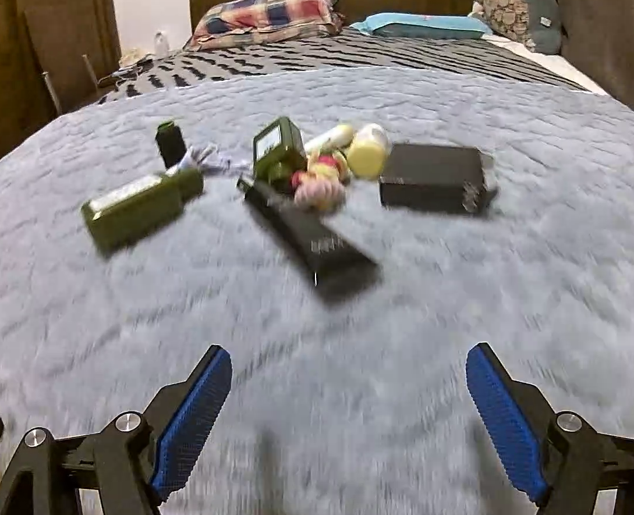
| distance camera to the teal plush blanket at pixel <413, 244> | Can't see any teal plush blanket. |
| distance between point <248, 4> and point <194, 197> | 146.9 centimeters. |
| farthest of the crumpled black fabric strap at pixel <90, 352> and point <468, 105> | No crumpled black fabric strap in view. |
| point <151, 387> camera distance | 15.4 centimeters. |
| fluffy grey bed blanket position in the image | <551, 311> |
